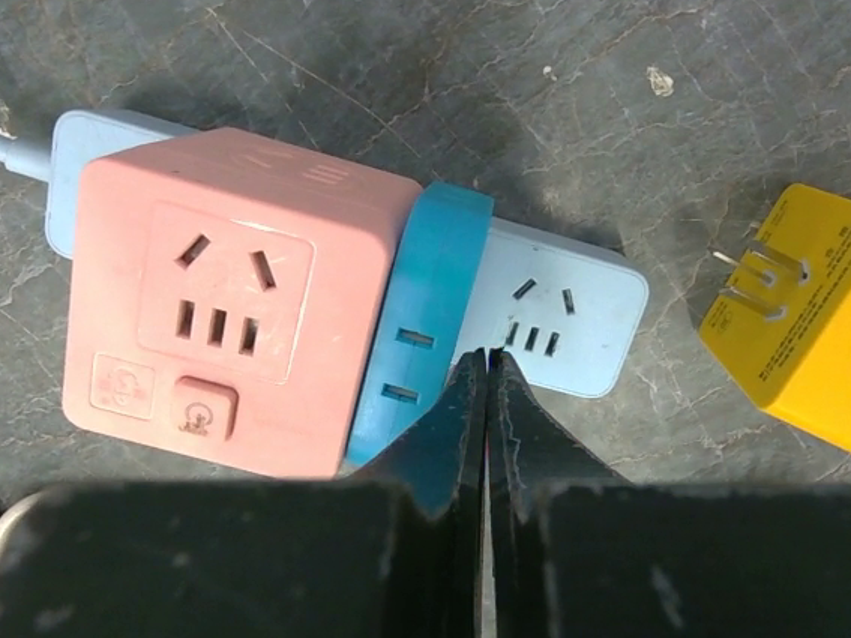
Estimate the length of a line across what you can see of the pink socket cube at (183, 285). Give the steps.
Physical size: about 5.8 cm
Endpoints: (75, 255), (371, 339)
Size in the image = sqrt((371 - 75)^2 + (339 - 255)^2) = 308 px
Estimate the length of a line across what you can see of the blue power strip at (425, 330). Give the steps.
Physical size: about 1.6 cm
Endpoints: (379, 317), (456, 339)
Size in the image = sqrt((456 - 379)^2 + (339 - 317)^2) = 80 px
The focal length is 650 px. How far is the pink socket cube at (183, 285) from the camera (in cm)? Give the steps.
Depth = focal length * physical size / size in the image = 650 * 5.8 / 308 = 12.2 cm
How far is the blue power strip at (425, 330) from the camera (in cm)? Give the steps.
Depth = focal length * physical size / size in the image = 650 * 1.6 / 80 = 13.0 cm
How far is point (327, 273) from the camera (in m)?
0.123
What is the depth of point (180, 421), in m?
0.133
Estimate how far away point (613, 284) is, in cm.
19.0
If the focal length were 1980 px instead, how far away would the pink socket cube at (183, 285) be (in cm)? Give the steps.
Depth = focal length * physical size / size in the image = 1980 * 5.8 / 308 = 37.3 cm
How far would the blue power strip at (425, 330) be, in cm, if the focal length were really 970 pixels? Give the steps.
Depth = focal length * physical size / size in the image = 970 * 1.6 / 80 = 19.4 cm
